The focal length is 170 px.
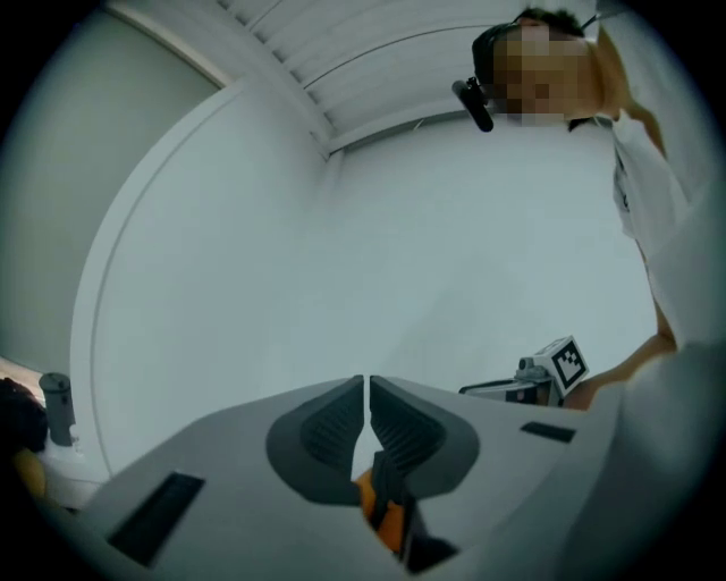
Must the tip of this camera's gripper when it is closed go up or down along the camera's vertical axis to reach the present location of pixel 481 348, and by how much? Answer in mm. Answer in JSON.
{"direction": "down", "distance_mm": 166}

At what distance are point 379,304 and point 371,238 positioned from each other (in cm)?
36.8

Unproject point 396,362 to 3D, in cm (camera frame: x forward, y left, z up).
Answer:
(67.5, -13.9, -30.1)

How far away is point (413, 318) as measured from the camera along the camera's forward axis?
0.70 meters

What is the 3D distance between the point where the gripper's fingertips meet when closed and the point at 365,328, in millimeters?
679

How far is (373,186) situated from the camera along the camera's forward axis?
1.01 metres

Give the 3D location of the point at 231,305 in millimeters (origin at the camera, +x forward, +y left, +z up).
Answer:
(694, 620, -74)

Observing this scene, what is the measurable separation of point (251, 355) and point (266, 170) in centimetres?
105.7

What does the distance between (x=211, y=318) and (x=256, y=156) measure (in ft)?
3.03

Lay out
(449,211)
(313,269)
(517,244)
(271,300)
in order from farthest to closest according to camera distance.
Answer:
(313,269)
(271,300)
(449,211)
(517,244)

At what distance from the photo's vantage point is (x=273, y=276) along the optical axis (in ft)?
2.98

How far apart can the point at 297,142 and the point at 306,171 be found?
0.826ft

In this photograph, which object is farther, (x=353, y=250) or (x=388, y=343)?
(x=353, y=250)

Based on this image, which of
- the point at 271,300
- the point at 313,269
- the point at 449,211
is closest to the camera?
the point at 449,211

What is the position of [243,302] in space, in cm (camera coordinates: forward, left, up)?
(74.5, 59.1, -6.0)

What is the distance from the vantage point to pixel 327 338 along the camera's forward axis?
85.1cm

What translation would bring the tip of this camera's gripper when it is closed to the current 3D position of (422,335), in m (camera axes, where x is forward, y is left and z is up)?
(0.552, -0.233, -0.130)

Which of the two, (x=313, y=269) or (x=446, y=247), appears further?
(x=313, y=269)

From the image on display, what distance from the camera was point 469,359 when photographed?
1.829 feet

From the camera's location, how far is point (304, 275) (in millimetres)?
1048

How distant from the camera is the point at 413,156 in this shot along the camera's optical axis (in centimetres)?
94.9

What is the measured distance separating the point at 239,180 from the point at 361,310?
93.3 centimetres

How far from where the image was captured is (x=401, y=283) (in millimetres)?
766

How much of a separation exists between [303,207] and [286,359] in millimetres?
1013

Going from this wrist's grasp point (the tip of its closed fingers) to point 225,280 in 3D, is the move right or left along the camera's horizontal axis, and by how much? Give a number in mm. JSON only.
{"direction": "left", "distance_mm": 646}

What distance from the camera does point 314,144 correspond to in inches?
45.90

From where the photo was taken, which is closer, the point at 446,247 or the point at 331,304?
the point at 446,247
